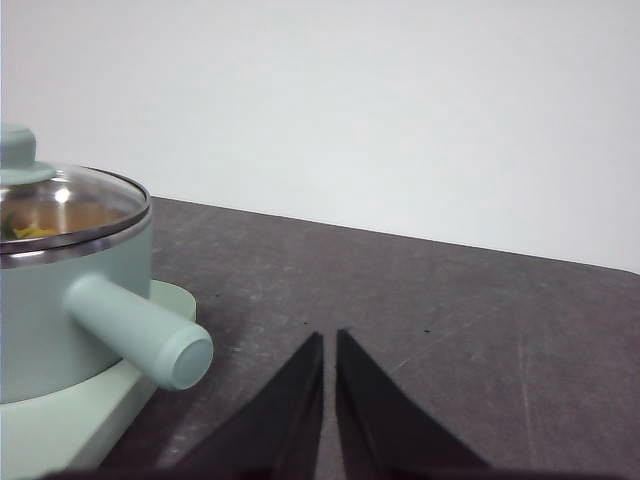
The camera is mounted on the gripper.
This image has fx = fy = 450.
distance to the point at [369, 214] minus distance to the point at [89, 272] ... 504 mm.
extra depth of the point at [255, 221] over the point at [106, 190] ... 397 mm.
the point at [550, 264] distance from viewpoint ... 711 mm.
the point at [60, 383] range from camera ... 252 mm.
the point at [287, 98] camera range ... 697 mm.
